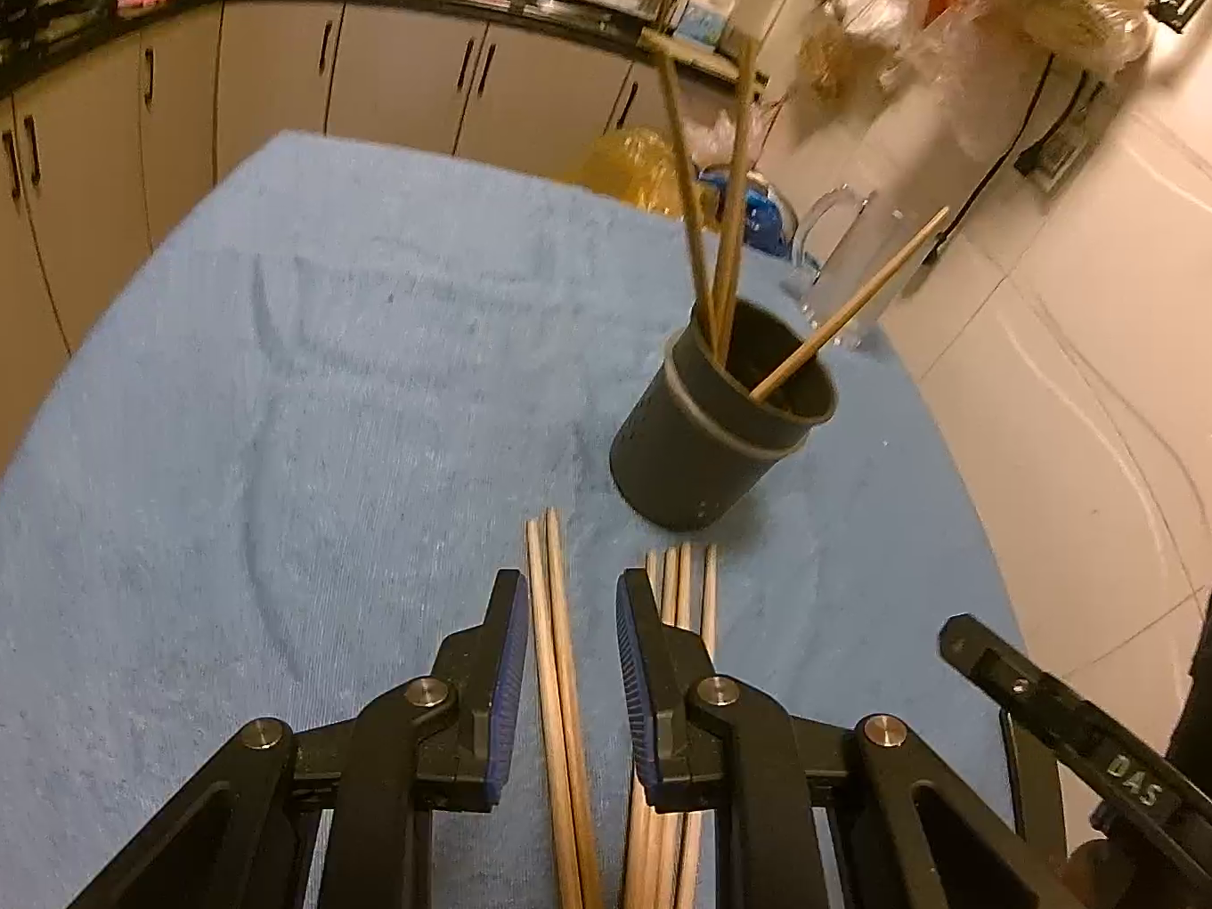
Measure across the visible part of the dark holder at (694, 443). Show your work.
Physical size ≈ 12.4 cm
Opposite edges: (625, 499), (793, 332)
Size in pixels = sqrt((793 - 625)^2 + (499 - 332)^2) = 237 px
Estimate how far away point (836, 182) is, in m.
0.869
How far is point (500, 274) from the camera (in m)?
0.379
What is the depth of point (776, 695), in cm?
24.1
